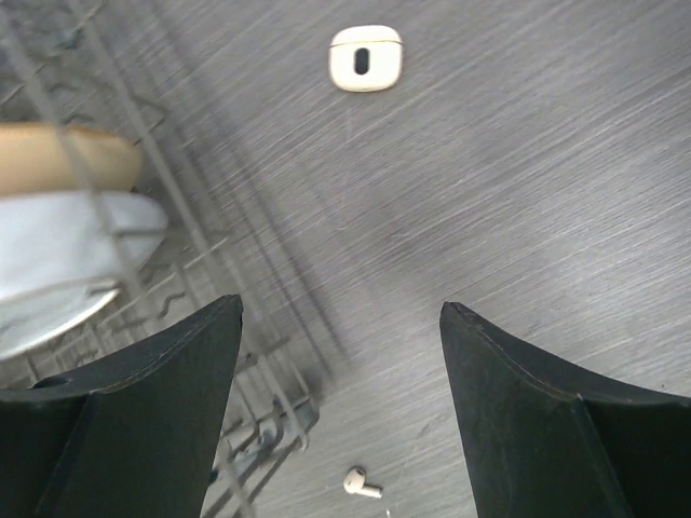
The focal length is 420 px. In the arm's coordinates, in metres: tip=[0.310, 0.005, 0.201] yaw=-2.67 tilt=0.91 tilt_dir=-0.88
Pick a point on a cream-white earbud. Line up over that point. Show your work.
Cream-white earbud: pixel (353, 485)
Where the gripper would land: (408, 283)
Error right in the picture: about -0.042 m
Error up in the picture: about -0.162 m
Picture right, in the arm's axes = (cos(yaw), sin(yaw)) = (cos(-2.67), sin(-2.67)) = (-0.891, -0.454)
Picture up, in the arm's axes = (-sin(yaw), cos(yaw)) = (0.454, -0.891)
Move = error right * picture right + error up * picture up = -0.042 * (-0.891, -0.454) + (-0.162) * (0.454, -0.891) = (-0.036, 0.163) m
Target = tip + move = (0.310, 0.005) + (-0.036, 0.163) = (0.274, 0.168) m
Distance to move = sqrt((-0.036)^2 + 0.163^2) = 0.167 m
Lined up before moving (within 0.02 m)? 0.167 >= 0.02, so no
